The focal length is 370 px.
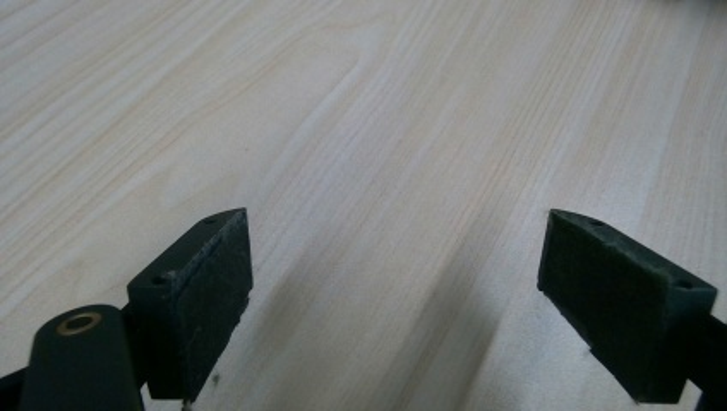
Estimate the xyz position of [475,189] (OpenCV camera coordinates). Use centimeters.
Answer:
(4.1, -0.6, 13.5)

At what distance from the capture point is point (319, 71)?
15.4 centimetres

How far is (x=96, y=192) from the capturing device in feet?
0.425

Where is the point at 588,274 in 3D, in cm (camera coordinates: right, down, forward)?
(4.9, 1.5, 8.0)

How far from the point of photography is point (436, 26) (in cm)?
16.7

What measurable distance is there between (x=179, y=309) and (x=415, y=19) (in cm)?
15.7

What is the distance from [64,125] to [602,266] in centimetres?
18.0

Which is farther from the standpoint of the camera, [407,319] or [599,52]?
[599,52]

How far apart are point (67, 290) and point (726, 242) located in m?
0.221

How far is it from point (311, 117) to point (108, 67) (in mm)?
88

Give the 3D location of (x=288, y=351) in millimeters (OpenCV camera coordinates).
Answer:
(-22, 44, 111)

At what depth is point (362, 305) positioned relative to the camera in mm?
117

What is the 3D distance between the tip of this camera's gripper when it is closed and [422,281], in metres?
0.021

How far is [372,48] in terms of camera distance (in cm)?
16.0

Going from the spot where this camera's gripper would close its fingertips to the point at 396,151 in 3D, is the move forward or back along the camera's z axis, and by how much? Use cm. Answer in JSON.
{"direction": "forward", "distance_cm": 2.7}

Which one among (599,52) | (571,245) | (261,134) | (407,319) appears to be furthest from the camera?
(599,52)

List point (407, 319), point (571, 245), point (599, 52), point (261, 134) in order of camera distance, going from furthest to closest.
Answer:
point (599, 52)
point (261, 134)
point (407, 319)
point (571, 245)

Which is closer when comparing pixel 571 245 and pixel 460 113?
pixel 571 245

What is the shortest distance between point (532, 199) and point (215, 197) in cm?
11.3

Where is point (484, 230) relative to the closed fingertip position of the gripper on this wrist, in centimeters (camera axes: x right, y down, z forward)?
(3.2, 0.1, 1.5)

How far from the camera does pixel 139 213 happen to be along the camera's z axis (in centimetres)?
12.7

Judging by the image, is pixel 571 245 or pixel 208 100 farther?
pixel 208 100

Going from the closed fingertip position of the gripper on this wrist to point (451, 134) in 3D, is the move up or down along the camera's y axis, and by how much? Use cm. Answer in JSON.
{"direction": "up", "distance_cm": 3.5}

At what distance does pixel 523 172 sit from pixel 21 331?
172mm

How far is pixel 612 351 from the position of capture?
0.074 metres

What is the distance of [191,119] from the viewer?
14.3 cm

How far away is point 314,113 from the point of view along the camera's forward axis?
146 millimetres
